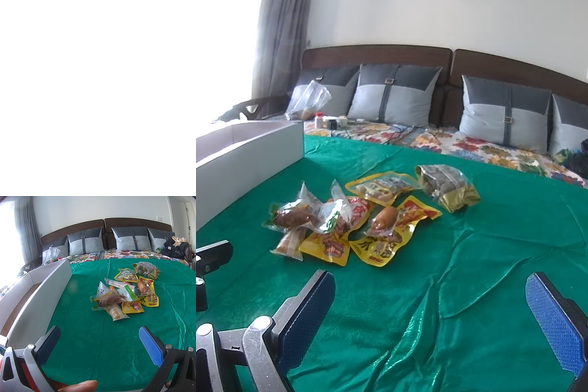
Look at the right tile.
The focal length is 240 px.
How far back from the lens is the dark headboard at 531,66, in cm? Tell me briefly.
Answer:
In camera coordinates, the dark headboard at 531,66 has a depth of 122.5 centimeters.
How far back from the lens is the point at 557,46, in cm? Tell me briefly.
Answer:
In camera coordinates, the point at 557,46 has a depth of 112.7 centimeters.
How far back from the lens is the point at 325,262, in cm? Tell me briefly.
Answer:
In camera coordinates, the point at 325,262 has a depth of 28.9 centimeters.
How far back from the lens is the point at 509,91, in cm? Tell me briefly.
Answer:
In camera coordinates, the point at 509,91 has a depth of 124.7 centimeters.
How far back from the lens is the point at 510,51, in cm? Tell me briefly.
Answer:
In camera coordinates, the point at 510,51 has a depth of 128.4 centimeters.
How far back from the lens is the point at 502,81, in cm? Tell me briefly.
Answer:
In camera coordinates, the point at 502,81 has a depth of 131.5 centimeters.
